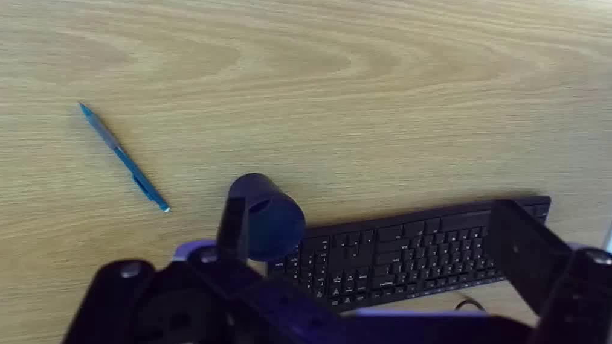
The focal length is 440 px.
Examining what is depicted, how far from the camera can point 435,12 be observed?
49.2 centimetres

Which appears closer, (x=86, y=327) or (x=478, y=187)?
(x=86, y=327)

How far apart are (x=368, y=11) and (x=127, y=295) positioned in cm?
43.1

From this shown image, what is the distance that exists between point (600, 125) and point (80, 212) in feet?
2.263

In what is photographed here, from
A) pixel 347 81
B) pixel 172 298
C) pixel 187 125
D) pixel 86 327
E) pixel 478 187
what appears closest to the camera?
pixel 86 327

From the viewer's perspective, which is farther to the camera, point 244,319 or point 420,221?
point 420,221

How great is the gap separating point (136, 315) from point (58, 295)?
479 millimetres

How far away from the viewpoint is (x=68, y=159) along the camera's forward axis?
431mm

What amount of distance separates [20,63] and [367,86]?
0.345 m

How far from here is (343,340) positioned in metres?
0.079

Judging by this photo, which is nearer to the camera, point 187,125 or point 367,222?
point 187,125

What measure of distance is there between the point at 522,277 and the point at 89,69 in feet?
1.303

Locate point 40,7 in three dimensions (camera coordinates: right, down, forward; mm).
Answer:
(-229, -142, 371)

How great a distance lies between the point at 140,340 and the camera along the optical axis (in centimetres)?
9.4

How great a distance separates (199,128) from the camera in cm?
46.1

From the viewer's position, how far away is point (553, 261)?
0.423 ft

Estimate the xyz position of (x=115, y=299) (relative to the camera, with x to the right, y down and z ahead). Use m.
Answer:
(-0.041, 0.028, 0.096)

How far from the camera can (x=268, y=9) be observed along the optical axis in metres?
0.433

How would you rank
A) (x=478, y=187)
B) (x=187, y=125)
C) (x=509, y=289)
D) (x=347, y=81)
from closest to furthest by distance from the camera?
(x=187, y=125) < (x=347, y=81) < (x=478, y=187) < (x=509, y=289)

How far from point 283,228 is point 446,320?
35.4 cm

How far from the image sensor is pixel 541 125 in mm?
609

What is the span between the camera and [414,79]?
1.702ft

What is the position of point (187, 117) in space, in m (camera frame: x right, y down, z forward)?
(-0.123, -0.056, 0.453)
